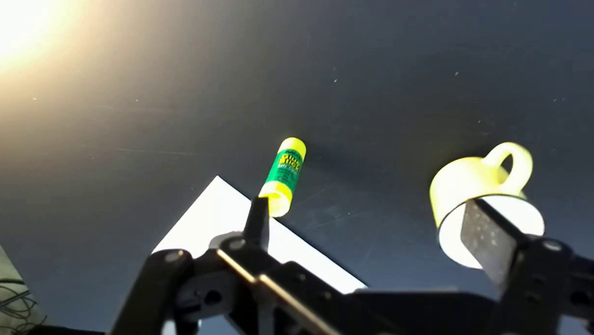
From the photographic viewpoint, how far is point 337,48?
363 mm

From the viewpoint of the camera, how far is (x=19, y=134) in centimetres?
48.8

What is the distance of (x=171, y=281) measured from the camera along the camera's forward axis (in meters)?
0.10

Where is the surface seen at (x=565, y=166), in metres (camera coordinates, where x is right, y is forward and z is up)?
(0.292, 0.386, 0.001)

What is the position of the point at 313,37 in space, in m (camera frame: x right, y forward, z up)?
(0.017, 0.362, 0.131)

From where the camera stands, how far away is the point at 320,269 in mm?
516

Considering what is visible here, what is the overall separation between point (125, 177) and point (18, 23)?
0.21 m

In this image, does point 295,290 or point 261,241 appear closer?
point 295,290

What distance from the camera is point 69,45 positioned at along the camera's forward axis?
410 mm

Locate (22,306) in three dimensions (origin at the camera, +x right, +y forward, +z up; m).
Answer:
(-1.634, 2.149, -0.826)

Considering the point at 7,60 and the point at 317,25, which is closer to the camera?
the point at 317,25

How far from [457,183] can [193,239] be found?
0.37 metres

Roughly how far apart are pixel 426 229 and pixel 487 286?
0.13m

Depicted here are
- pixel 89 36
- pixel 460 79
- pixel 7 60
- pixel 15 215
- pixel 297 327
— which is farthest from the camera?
pixel 15 215

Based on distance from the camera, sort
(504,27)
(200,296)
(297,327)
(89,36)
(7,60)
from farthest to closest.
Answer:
(7,60) → (89,36) → (504,27) → (200,296) → (297,327)

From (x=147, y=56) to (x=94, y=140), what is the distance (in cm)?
14.9

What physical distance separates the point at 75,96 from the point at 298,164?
291 mm

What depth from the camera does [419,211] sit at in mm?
446

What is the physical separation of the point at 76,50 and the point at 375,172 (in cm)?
37.2

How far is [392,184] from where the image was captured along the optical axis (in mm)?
434

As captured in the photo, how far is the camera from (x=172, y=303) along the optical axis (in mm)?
92

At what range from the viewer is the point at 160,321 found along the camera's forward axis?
0.08 metres

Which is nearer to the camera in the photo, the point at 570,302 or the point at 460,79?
the point at 570,302
